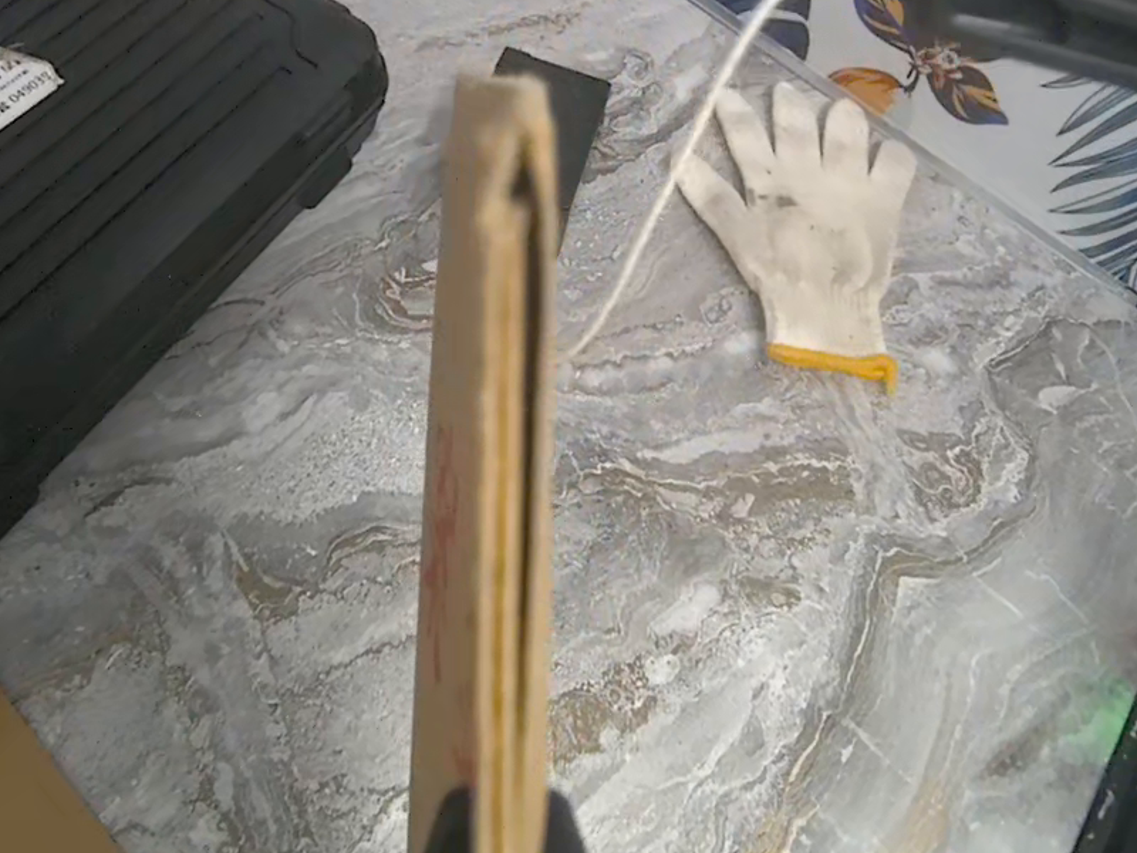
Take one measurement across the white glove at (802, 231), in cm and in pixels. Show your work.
Actual size ≈ 11.9 cm
Edges: (707, 223), (895, 240)
Size in pixels = √((895 - 707)² + (240 - 223)²) = 189 px
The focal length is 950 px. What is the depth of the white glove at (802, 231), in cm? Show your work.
Depth = focal length · actual size / size in pixels = 950 · 11.9 / 189 = 59.8 cm
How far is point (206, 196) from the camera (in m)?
0.453
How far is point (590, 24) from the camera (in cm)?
67.2
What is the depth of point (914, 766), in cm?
42.9
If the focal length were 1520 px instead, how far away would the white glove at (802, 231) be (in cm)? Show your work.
Depth = focal length · actual size / size in pixels = 1520 · 11.9 / 189 = 95.7 cm
